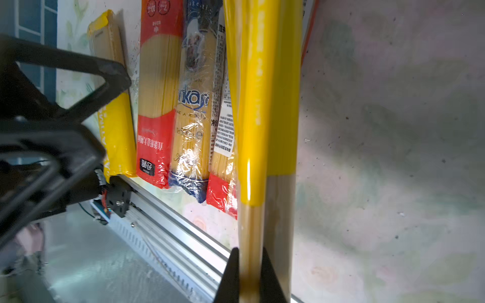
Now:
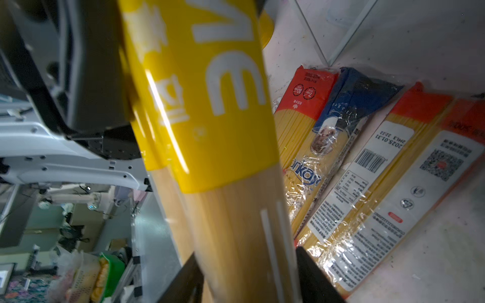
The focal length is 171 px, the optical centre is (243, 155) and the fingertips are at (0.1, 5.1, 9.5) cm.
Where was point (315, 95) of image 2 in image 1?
[170, 5]
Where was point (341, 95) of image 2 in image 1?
out of view
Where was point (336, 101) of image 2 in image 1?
[189, 1]
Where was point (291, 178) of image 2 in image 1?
[181, 111]
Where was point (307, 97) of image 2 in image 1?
[163, 12]
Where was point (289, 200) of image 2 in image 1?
[187, 135]
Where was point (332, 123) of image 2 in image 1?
[194, 27]
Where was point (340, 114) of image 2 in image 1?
[197, 12]
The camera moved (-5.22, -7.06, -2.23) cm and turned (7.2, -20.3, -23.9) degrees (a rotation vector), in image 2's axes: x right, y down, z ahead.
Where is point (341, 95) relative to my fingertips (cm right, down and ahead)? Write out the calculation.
In image 1: out of view, so can't triangulate
Depth by eye ≈ 23.9 cm
Right of the camera ≈ 13.7 cm
Down from the camera ≈ -7.9 cm
Offset = (right, down, depth) - fingertips = (13.7, -7.9, 23.9) - (0.1, 5.1, 9.5) = (13.6, -13.0, 14.4) cm
Would closing now pinch that exact spot? no
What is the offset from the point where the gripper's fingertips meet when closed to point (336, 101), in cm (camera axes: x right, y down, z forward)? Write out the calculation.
In image 1: (189, 1)
Lens distortion: small
With the camera's turn undone = (189, 1) rotated by (-7.2, 20.3, 23.9) degrees = (308, 38)
Disparity in y = 38 - 101 = -63 px
Pixels from centre = 38 - 155 = -117 px
Depth = (focal length · move down - pixels from centre · move ahead) / disparity = (171 · (-7.06) - (-117) · (-2.23)) / (-63) = (-1207.26 - 260.91) / (-63) = -1468.17 / (-63) = 23.3 cm
Right of the camera ≈ 12.6 cm
Down from the camera ≈ -6.9 cm
Offset = (right, down, depth) - fingertips = (12.6, -6.9, 23.3) - (0.1, 5.1, 9.5) = (12.5, -12.0, 13.8) cm
Would closing now pinch that exact spot? no
